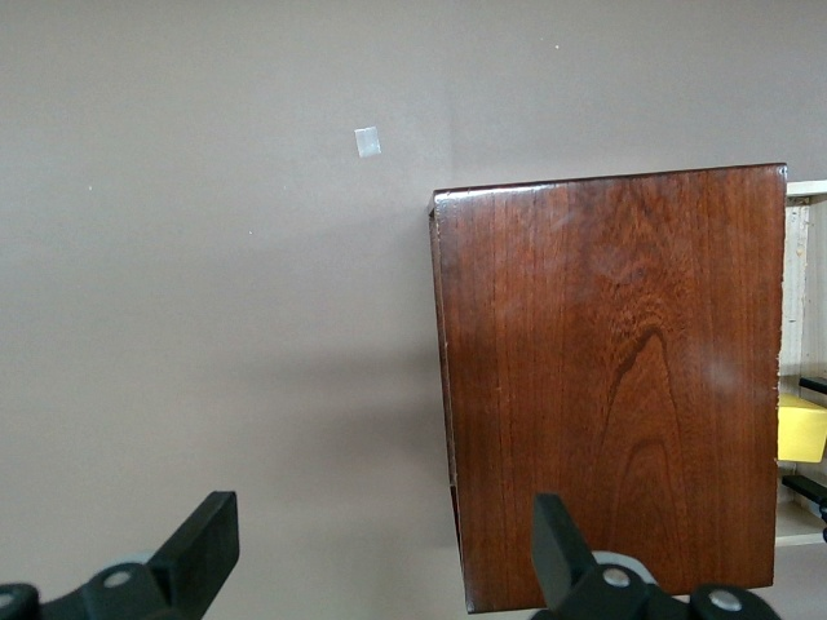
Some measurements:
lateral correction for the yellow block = right
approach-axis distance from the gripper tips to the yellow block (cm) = 26
